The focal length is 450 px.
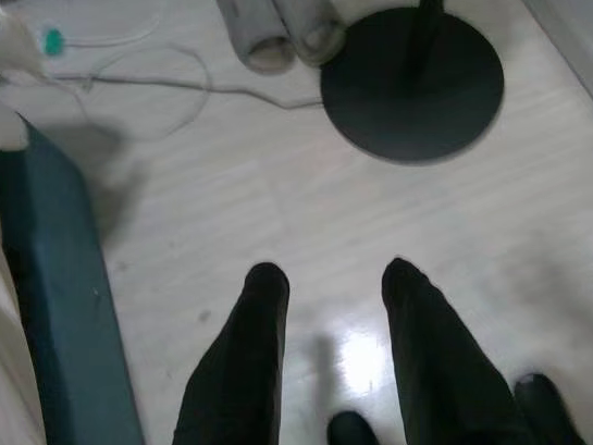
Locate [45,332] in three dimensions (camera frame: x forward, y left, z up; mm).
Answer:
(479, 267, -117)

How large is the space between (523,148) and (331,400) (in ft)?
1.69

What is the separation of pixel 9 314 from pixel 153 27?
0.65 metres

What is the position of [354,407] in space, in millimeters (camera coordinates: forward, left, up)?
(648, -84, -266)

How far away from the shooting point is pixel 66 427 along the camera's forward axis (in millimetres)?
453

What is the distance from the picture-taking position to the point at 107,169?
2.563 ft

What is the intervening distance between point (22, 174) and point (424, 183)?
57.7cm

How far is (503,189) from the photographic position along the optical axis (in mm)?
717

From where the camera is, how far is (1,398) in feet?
1.18

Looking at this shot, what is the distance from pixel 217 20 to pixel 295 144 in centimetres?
31.2

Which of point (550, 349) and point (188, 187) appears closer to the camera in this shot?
point (550, 349)

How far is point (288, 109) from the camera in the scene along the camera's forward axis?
2.582 feet

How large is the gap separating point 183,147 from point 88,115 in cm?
19.7

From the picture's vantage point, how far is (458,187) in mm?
724

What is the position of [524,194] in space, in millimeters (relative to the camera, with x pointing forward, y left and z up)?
(712, -371, 46)

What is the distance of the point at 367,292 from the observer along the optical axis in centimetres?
68.8

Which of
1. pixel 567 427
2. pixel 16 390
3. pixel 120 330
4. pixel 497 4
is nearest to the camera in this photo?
pixel 16 390

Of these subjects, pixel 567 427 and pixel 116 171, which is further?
pixel 116 171

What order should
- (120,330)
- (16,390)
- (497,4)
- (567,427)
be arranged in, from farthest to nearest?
(497,4), (120,330), (567,427), (16,390)

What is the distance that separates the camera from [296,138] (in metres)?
0.77

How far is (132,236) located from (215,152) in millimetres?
199

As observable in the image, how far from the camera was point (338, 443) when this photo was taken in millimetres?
606

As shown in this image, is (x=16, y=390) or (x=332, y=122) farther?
(x=332, y=122)
